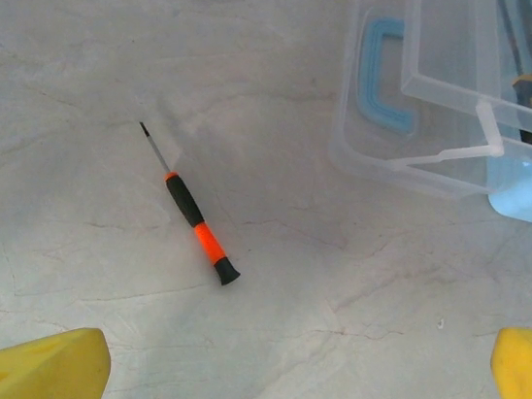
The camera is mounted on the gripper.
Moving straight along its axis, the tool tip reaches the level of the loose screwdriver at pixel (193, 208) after 189 mm.
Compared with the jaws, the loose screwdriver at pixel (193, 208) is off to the left.
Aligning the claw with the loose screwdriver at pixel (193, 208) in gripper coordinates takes 78 mm to the left and 55 mm down.
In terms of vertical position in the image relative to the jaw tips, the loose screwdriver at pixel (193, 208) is further up.
